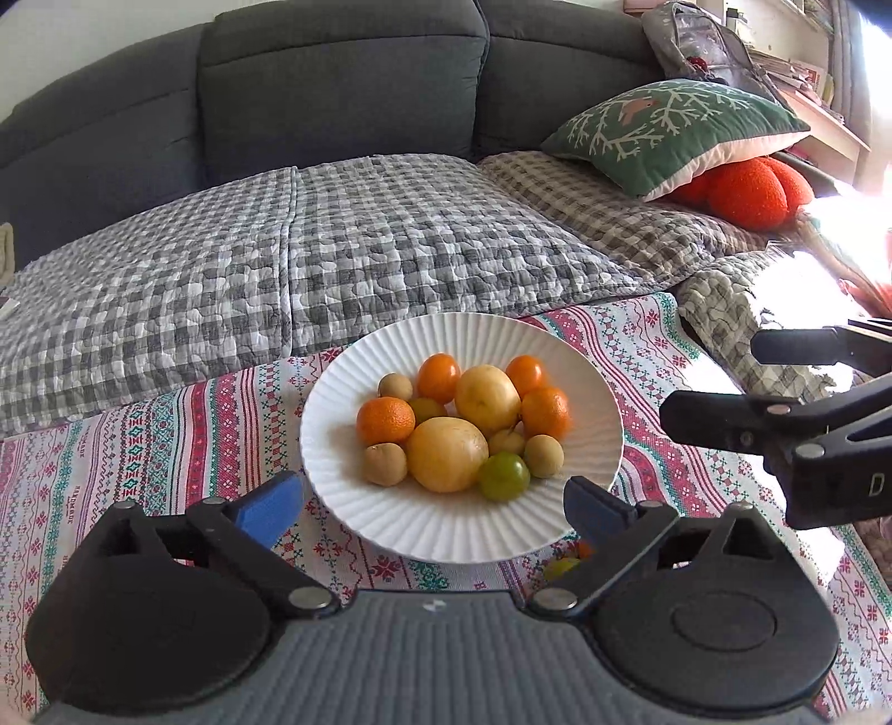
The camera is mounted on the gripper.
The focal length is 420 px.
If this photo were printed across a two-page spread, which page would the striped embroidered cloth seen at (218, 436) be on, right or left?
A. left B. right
A
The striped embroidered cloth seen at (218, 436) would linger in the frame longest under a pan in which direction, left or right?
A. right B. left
B
